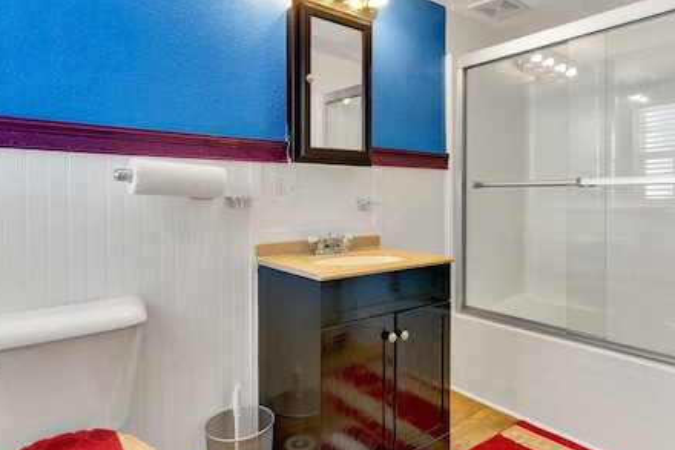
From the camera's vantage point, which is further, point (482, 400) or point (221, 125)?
point (482, 400)

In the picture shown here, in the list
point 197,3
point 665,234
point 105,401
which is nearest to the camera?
point 105,401

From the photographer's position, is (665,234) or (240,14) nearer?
(240,14)

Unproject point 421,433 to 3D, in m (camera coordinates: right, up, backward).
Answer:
(0.35, -0.85, -1.84)

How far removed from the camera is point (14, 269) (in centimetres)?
145

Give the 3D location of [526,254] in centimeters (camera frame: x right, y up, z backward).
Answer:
(128, -19, -289)

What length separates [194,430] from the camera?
5.94ft

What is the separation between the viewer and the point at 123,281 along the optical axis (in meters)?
1.63

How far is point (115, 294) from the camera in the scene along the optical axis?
161 cm

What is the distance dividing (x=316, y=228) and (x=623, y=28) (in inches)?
66.9

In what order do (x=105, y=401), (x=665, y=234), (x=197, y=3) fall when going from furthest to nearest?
(x=665, y=234)
(x=197, y=3)
(x=105, y=401)

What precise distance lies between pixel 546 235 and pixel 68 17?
2.66m

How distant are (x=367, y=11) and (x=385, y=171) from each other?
0.79 meters

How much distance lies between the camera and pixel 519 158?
280 centimetres

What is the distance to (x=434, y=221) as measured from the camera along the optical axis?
2.59 metres

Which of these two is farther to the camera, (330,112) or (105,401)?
(330,112)

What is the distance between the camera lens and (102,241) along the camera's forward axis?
158cm

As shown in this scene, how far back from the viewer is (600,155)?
2270 mm

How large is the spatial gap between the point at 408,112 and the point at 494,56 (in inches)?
23.7

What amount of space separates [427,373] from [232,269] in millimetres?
899

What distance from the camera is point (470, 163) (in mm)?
2671

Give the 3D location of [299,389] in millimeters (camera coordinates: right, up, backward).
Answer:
(-125, -581, -1642)

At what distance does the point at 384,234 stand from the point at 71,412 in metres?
1.46
